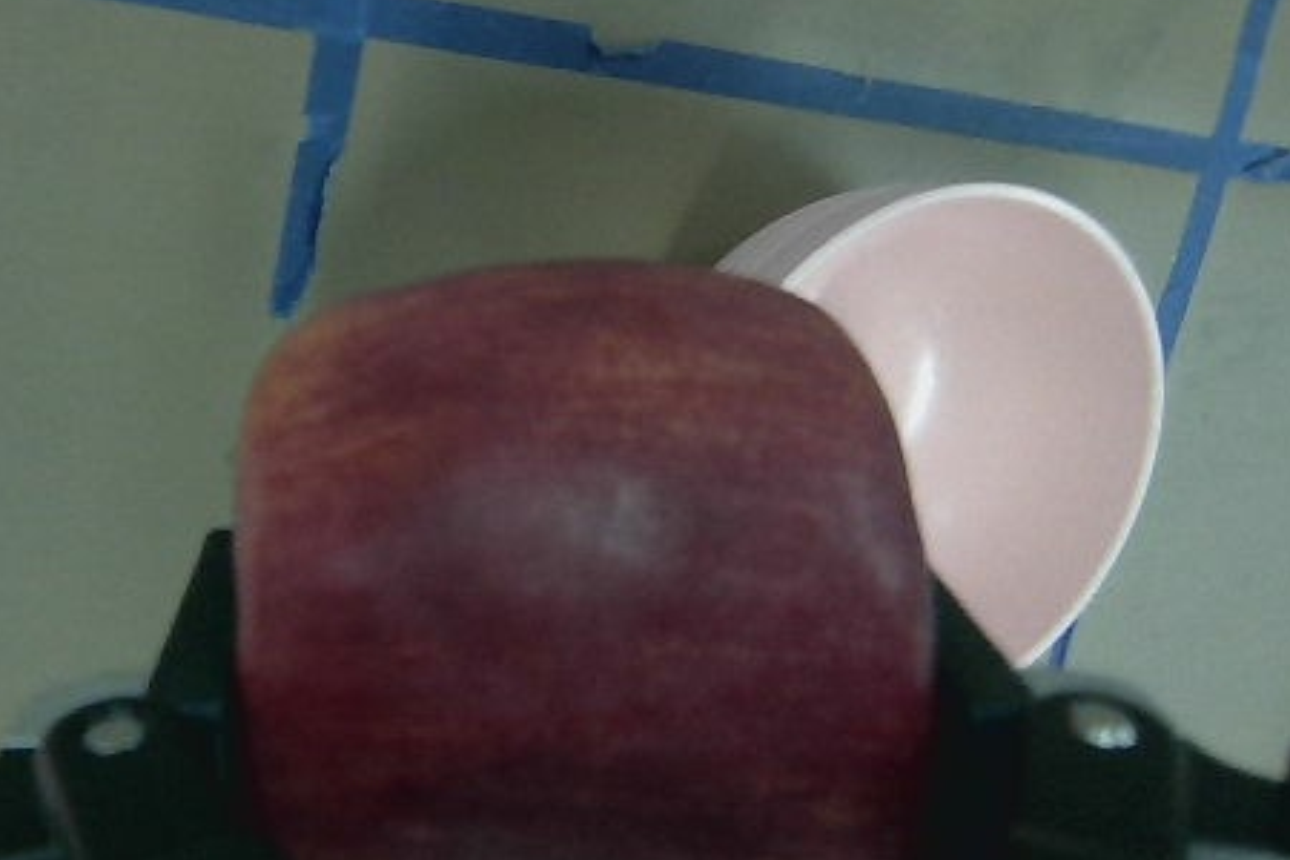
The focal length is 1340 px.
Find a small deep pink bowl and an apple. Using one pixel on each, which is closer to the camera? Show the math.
Small deep pink bowl: at (999, 316), depth ≈ 30.8 cm
Apple: at (586, 597), depth ≈ 12.2 cm
Comparison: 12.2 < 30.8
Closer: apple
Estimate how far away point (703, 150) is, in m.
0.298
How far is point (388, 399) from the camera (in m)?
0.134
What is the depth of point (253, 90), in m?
0.260
